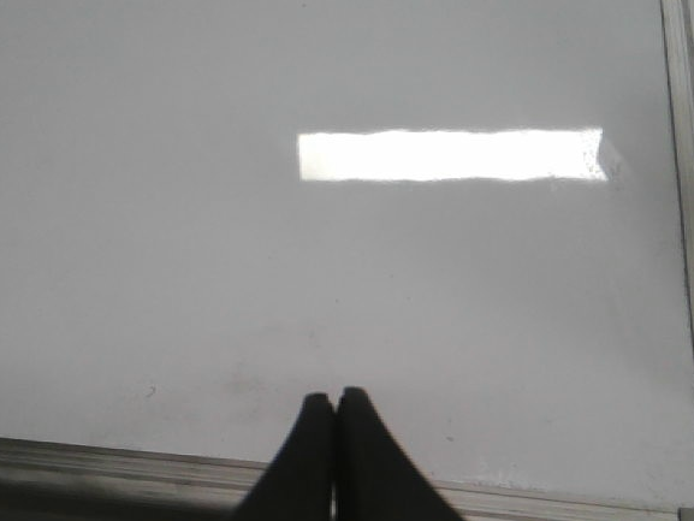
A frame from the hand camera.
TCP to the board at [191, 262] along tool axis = 0.158 meters
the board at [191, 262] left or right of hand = Left
